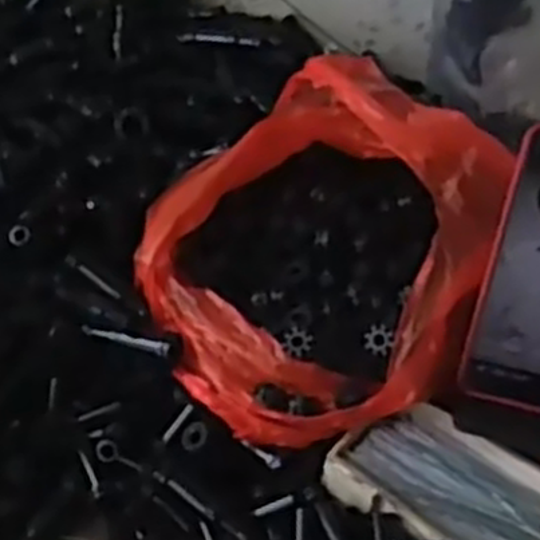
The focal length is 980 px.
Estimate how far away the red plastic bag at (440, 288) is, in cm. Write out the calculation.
Edges: (194, 401), (473, 122)
Actual size ≈ 25.6 cm
Apparent size = sqrt((473 - 194)^2 + (401 - 122)^2) = 395 px
Distance from the camera = focal length * actual size / apparent size = 980 * 25.6 / 395 = 63.5 cm
